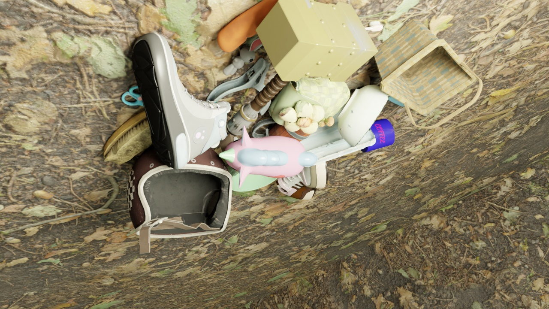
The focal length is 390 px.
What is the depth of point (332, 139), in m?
0.962
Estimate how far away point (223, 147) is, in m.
0.914
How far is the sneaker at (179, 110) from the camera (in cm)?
70.4
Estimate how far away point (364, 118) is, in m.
0.878
